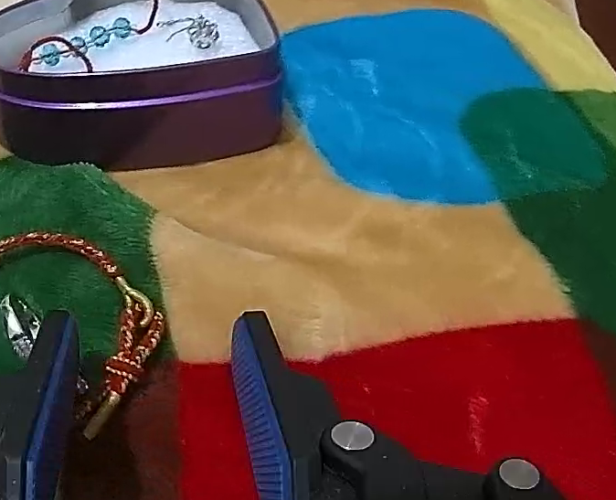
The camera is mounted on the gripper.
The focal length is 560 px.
How far is the point at <527, 210> from where the picture was taken, in centimeters? Round it. Tell me briefly. Somewhere near 16 cm.
6 cm: is the point at <526, 445> farther than that from the camera? Yep
Would the point at <126, 198> be farther from the viewpoint than the point at <395, 419>? Yep
Where along the depth axis is the point at <319, 155>, counting from the camera, in centimeters? Round it. Answer in a sentence. It's roughly 17 cm from the lens.
So how much further back is the point at <438, 34> than the point at <325, 303>, then, in centimeters? Round it. Tell me briefly. Roughly 8 cm farther from the camera.
I'm wondering how far the point at <325, 303> is from the point at <527, 210>. Use centimeters. Round it. Answer in a sentence. I'd say 7 cm.
